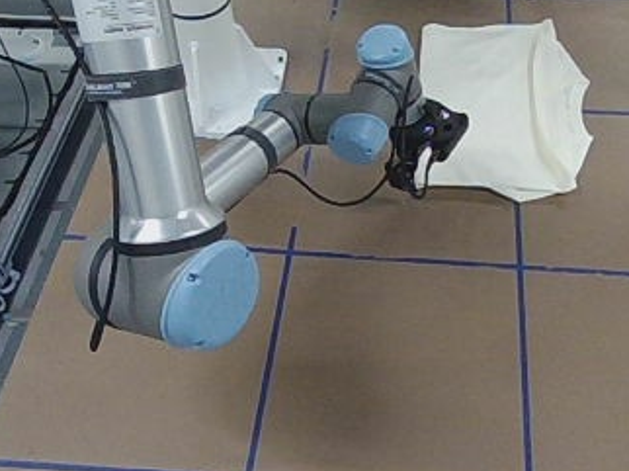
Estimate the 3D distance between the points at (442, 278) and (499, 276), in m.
0.097
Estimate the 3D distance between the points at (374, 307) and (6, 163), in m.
1.743
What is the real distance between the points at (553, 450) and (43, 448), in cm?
74.3
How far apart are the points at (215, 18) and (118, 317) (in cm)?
72.9
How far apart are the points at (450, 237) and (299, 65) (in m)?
0.556
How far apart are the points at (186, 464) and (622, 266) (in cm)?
77.9
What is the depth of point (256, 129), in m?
1.004
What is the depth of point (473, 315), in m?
1.182
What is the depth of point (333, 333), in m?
1.162
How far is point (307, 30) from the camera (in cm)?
162.2
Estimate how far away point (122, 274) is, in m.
0.727
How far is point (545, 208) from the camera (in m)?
1.318
